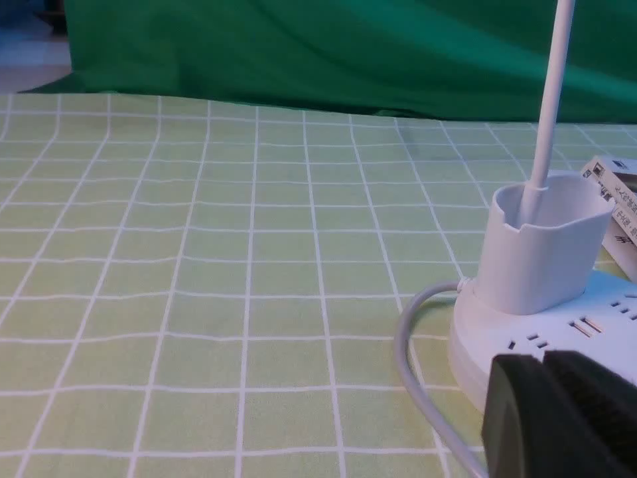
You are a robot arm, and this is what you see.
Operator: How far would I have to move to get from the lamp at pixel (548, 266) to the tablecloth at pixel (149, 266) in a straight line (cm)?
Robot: Just about 25.1 centimetres.
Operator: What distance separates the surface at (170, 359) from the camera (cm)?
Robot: Its depth is about 33.2 centimetres.
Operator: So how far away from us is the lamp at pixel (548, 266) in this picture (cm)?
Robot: The camera is 31.2 centimetres from the lamp at pixel (548, 266).
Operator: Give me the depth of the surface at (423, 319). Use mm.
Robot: The depth is 367 millimetres.
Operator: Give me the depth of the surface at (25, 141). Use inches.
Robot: Depth: 22.3 inches.
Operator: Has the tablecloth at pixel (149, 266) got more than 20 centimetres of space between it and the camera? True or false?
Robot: true
